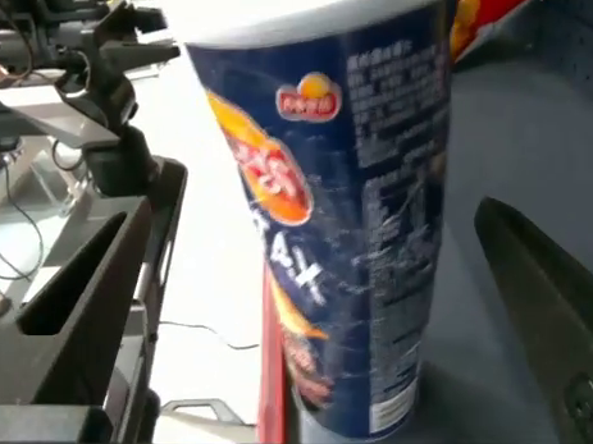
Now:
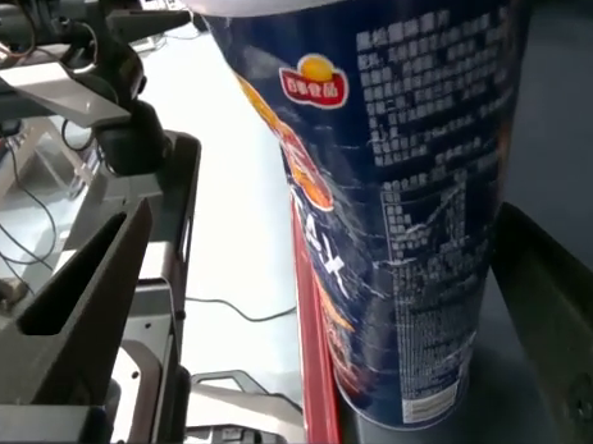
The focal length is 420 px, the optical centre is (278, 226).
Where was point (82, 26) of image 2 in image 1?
[77, 54]
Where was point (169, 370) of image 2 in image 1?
[137, 392]
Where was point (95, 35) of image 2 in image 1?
[89, 63]
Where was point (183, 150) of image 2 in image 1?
[170, 175]
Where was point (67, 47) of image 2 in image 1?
[62, 73]
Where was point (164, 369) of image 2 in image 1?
[132, 390]
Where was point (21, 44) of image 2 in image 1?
[18, 66]
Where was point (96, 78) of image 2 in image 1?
[88, 103]
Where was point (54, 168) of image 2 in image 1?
[48, 185]
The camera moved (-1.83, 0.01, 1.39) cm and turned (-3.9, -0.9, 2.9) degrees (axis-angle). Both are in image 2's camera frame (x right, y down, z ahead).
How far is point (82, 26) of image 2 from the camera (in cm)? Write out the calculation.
Same point in image 1: (77, 54)
Lens distortion: small
Corrected for the turn = (77, 54) rotated by (3.9, 0.9, -2.9) degrees = (70, 32)
Parallax in x = 70 - 82 = -12 px
Pixels from centre = 70 - 278 = -208 px
Depth = (focal length * move right - pixels from centre * move ahead) / parallax = (420 * (-1.83) - (-208) * 1.39) / (-12) = (-768.6 - (-289.12)) / (-12) = -479.48 / (-12) = 40.0 cm
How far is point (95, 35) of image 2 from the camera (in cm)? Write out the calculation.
Same point in image 1: (89, 63)
Lens distortion: small
Corrected for the turn = (89, 63) rotated by (3.9, 0.9, -2.9) degrees = (83, 40)
Parallax in x = 83 - 95 = -12 px
Pixels from centre = 83 - 278 = -195 px
Depth = (focal length * move right - pixels from centre * move ahead) / parallax = (420 * (-1.83) - (-195) * 1.39) / (-12) = (-768.6 - (-271.05)) / (-12) = -497.55 / (-12) = 41.5 cm
